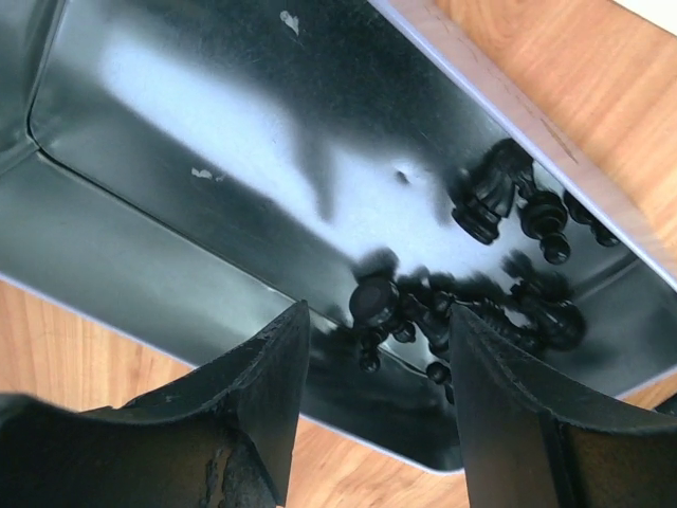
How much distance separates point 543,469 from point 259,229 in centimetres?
13.1

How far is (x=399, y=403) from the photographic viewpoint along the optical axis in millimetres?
189

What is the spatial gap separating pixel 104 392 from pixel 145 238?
5.17 inches

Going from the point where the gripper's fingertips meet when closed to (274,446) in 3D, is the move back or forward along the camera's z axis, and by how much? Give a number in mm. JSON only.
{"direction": "back", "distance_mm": 53}

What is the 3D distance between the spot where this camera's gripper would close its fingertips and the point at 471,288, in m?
0.049

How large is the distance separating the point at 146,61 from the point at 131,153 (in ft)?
0.106

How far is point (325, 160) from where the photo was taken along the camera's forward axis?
0.150m

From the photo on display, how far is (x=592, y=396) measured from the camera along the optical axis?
0.247 feet

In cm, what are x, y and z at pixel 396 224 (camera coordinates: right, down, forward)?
(2.1, -1.0, 16.3)

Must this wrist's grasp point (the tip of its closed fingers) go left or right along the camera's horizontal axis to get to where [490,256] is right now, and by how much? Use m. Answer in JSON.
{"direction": "right", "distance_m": 0.043}

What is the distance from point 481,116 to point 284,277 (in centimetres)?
9.6

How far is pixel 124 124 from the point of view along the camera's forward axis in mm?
150

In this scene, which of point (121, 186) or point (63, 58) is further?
point (121, 186)

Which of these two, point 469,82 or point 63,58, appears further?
point 63,58

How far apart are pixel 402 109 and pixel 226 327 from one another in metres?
0.093

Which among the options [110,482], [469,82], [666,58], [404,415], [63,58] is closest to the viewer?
[110,482]

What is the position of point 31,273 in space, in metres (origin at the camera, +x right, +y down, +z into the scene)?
(-0.082, 0.005, 0.131)

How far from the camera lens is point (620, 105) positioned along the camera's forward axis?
129 mm

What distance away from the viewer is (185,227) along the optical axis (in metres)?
0.173

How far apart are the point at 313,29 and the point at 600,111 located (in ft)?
0.287

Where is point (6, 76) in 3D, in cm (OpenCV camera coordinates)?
(-8.8, -4.7, 13.1)

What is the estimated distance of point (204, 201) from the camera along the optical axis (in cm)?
16.5

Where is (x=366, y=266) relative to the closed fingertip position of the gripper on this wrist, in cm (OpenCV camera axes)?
(-0.2, -1.4, 2.8)

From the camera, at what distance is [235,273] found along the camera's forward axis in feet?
0.592

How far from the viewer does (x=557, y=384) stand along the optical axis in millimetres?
81

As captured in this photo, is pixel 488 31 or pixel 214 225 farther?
pixel 214 225

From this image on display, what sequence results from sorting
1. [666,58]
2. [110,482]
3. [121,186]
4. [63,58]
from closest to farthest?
[110,482] → [666,58] → [63,58] → [121,186]
